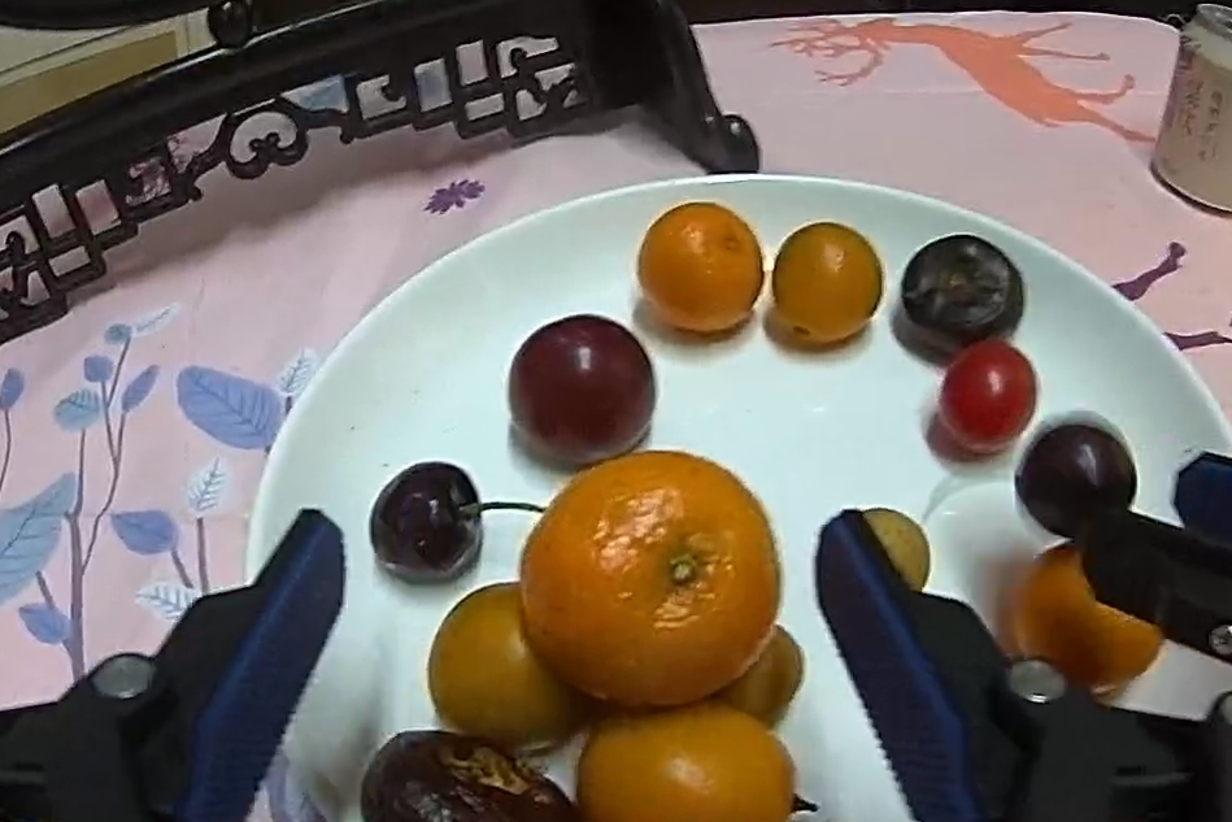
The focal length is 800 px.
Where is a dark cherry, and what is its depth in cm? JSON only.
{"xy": [425, 521], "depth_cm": 17.9}
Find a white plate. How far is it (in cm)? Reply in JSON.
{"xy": [369, 381], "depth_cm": 22.3}
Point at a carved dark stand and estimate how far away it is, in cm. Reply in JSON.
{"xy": [266, 148], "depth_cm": 31.4}
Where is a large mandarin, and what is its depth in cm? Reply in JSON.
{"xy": [649, 577], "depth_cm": 11.9}
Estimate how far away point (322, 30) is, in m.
0.30
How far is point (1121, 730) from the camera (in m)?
0.06
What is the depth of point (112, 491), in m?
0.23
